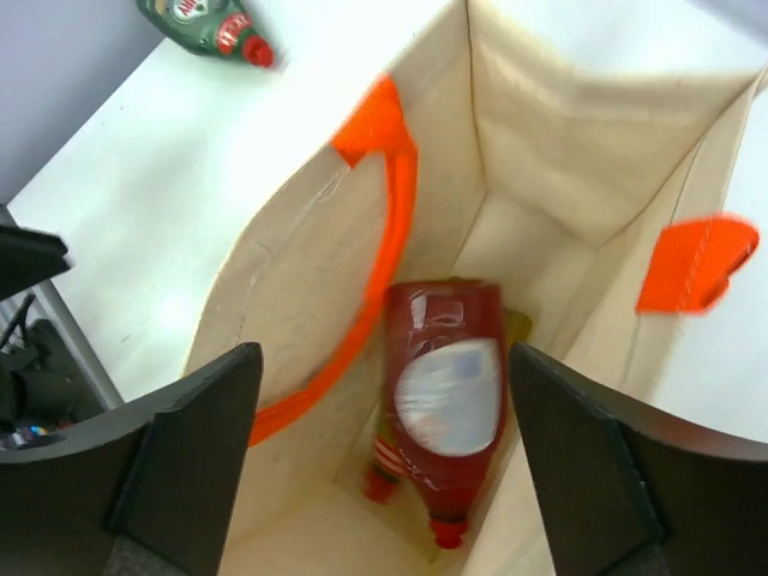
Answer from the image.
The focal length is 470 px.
Question: How far apart are the jaw tips and the bag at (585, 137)?
Answer: 175mm

